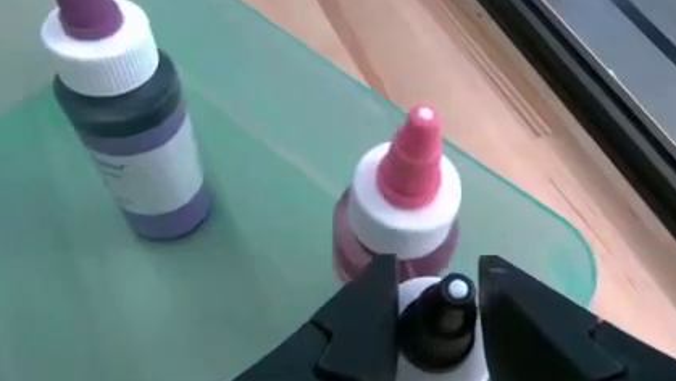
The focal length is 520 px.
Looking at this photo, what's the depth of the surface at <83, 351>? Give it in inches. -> 7.8 inches
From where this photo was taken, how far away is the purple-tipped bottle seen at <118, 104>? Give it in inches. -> 6.2 inches
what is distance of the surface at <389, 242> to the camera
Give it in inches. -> 4.8 inches
